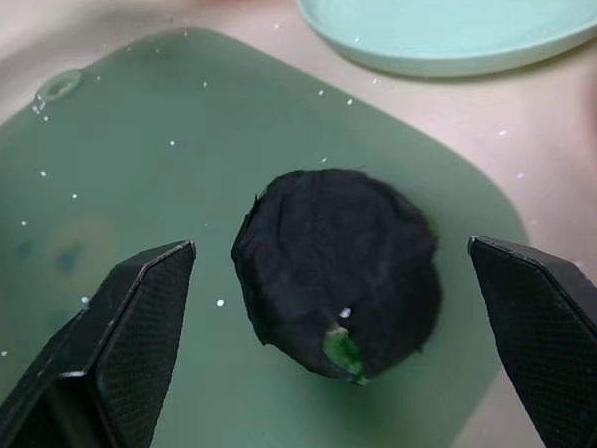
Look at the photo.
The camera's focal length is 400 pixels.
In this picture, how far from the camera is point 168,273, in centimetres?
About 8.3 cm
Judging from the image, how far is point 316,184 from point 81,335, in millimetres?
About 69 mm
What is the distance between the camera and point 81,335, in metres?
About 0.061 m
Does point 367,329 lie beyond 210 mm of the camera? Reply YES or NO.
NO
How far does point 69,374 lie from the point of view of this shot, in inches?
About 2.2 in
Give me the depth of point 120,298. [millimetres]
About 67 mm
